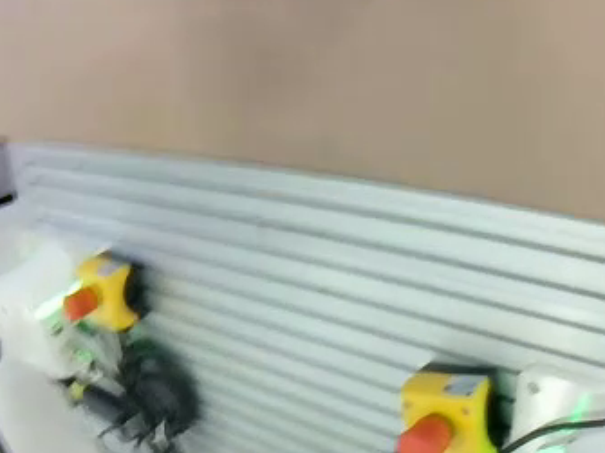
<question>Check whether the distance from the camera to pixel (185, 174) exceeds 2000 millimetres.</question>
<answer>No</answer>
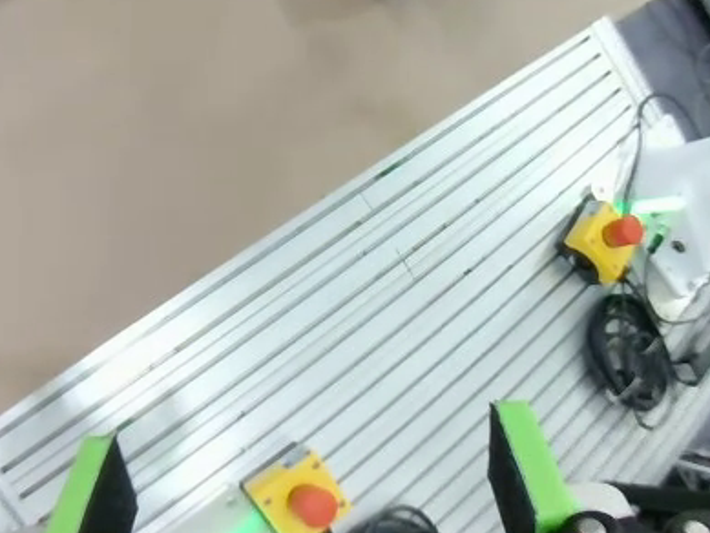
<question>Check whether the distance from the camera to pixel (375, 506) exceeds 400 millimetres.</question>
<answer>Yes</answer>
